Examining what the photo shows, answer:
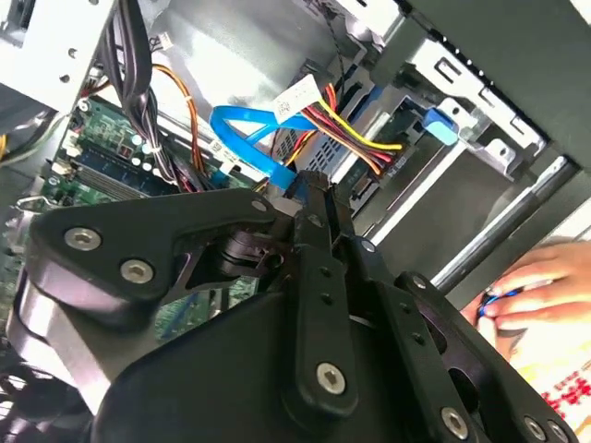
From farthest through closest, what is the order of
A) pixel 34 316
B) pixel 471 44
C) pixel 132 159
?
pixel 132 159 > pixel 471 44 > pixel 34 316

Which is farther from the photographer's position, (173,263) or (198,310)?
(198,310)

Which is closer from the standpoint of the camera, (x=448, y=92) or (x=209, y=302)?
(x=448, y=92)

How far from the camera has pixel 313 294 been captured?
0.080 meters

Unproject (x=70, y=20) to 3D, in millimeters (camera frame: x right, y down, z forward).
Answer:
(-77, -69, 126)

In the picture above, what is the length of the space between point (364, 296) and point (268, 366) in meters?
0.045

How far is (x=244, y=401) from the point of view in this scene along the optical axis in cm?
6.0

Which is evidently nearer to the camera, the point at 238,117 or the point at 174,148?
the point at 238,117

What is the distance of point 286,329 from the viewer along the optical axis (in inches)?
2.94

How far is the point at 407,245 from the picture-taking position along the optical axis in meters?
0.258

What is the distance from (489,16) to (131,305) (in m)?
0.149

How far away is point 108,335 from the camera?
0.066 meters

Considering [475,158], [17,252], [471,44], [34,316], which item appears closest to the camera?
[34,316]

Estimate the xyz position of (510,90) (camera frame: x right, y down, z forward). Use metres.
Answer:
(0.087, -0.052, 0.146)

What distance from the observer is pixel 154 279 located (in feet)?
0.229

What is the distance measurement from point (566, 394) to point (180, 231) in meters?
0.732

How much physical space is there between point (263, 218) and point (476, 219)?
14.9cm

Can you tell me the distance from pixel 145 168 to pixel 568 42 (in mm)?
274

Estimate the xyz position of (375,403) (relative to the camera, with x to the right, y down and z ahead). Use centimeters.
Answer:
(1.6, 3.5, 7.0)

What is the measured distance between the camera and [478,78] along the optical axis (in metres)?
0.146

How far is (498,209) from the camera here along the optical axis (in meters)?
0.192

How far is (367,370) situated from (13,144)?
32.1cm

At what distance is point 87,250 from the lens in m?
0.068
